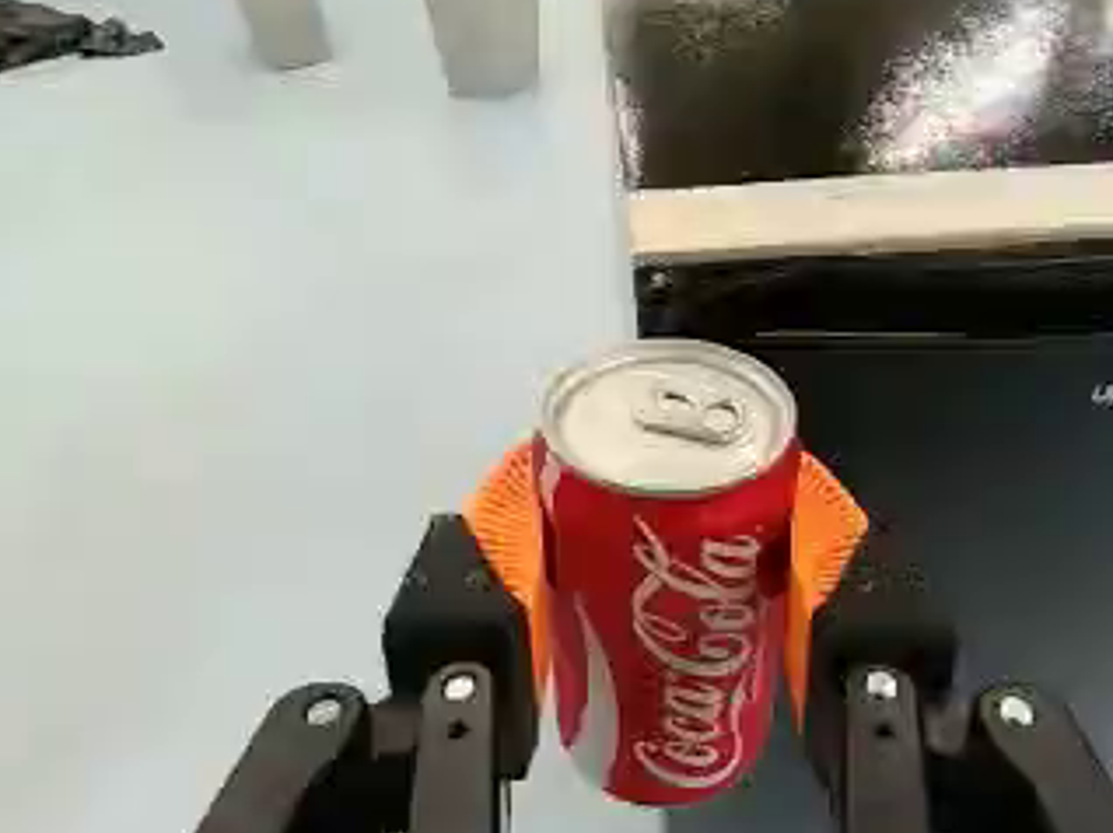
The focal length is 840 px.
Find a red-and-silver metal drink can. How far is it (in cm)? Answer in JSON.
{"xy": [670, 435], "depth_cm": 18.5}
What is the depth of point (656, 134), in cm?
45.3
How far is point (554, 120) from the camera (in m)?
2.184
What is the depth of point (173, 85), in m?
2.354
